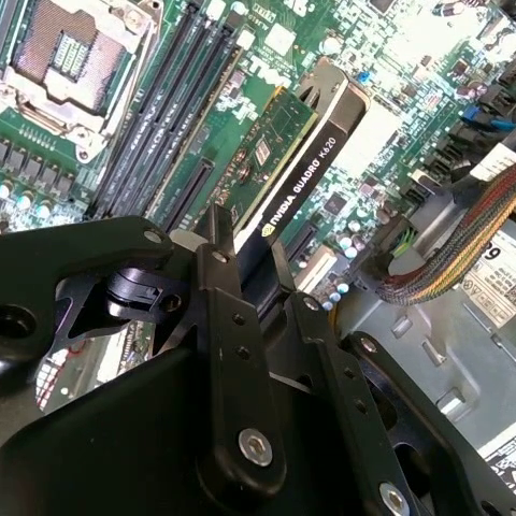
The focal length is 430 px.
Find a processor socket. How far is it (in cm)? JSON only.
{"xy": [76, 58], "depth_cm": 23.3}
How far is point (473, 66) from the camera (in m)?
0.243
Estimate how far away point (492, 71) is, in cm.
24.4
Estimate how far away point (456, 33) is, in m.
0.235
